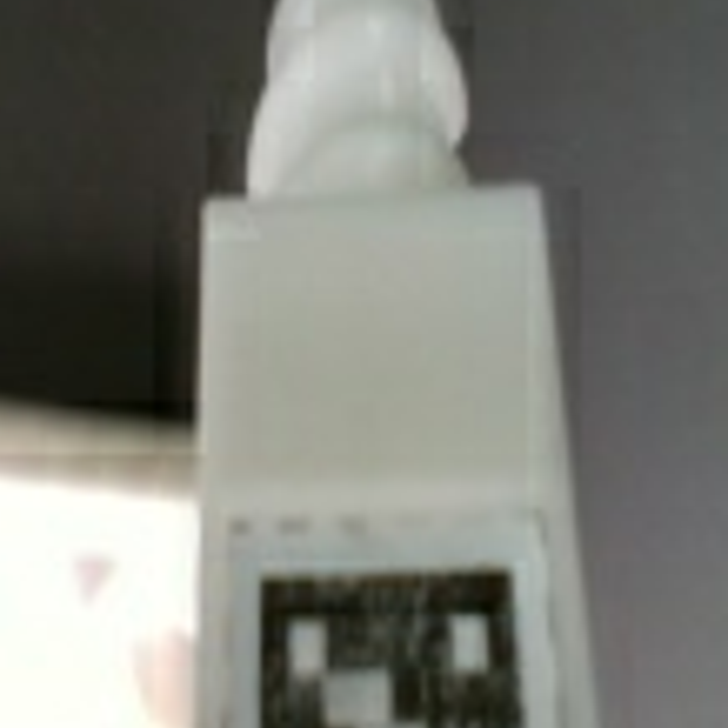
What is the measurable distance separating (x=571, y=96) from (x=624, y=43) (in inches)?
0.45

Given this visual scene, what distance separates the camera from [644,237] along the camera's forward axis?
214mm

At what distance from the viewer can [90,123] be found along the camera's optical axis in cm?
21.5

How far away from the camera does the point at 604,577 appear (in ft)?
0.726

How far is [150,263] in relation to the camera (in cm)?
21.8

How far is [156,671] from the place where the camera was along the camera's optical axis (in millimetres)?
226

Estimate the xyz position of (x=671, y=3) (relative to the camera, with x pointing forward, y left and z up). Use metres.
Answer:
(0.210, -0.060, 0.039)

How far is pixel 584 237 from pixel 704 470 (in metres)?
0.037

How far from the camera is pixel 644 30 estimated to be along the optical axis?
8.28 inches

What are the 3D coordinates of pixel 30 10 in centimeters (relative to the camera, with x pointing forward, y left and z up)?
(21.3, 6.8, 4.0)

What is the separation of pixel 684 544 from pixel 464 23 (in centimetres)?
7.5

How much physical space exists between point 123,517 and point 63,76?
2.05 inches

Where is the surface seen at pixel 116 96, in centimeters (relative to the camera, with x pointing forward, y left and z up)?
(21.4, 5.0, 3.1)

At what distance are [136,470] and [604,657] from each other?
0.330 ft

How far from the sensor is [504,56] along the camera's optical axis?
212mm

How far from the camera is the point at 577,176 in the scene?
21.3 centimetres

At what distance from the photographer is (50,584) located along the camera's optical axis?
0.738 ft

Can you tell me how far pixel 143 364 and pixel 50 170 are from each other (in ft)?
0.096
